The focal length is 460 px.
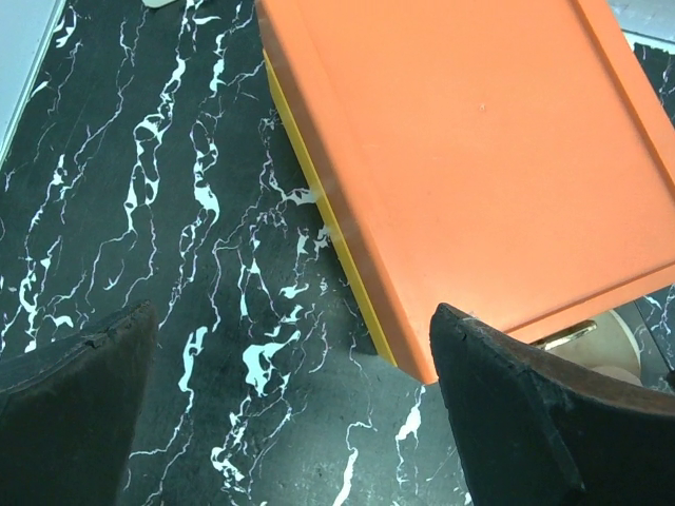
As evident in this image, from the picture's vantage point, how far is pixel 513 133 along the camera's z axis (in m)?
0.233

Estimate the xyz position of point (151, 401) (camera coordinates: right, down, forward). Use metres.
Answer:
(-0.146, 0.116, 0.344)

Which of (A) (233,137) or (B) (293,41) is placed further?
(A) (233,137)

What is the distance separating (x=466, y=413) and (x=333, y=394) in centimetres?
24.4

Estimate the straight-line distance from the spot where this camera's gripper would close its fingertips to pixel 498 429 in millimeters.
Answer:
71

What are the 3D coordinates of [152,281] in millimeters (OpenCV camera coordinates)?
(-149, 23, 356)

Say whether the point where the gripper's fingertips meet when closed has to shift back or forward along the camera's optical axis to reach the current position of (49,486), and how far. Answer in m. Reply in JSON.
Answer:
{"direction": "back", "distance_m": 0.068}

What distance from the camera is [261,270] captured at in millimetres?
362

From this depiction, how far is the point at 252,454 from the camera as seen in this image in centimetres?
34.3

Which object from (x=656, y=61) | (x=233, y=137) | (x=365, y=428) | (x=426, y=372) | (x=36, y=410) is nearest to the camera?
(x=36, y=410)

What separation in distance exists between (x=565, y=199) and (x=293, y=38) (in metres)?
0.157

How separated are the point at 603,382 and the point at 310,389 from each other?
0.285m

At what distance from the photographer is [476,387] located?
115mm

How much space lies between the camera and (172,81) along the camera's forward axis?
1.241 ft

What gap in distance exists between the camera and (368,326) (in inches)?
13.64

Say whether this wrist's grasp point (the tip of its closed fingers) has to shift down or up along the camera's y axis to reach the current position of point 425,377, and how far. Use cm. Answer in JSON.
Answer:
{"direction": "down", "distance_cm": 3.8}

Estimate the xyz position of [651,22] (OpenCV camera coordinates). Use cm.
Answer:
(26.3, -19.4, 40.5)

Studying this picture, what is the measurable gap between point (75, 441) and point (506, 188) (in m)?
0.208

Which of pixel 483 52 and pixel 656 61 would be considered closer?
pixel 483 52

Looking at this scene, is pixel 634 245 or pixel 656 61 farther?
pixel 656 61

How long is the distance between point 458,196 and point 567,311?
0.074m

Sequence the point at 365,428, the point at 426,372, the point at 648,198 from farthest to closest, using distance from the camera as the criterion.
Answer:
the point at 365,428 > the point at 648,198 > the point at 426,372

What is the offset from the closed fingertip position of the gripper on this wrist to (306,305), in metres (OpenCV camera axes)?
(-0.010, 0.022, 0.212)

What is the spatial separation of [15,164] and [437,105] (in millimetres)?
345

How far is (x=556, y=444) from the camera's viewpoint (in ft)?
0.265

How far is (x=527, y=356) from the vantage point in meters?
0.100

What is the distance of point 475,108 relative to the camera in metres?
0.234
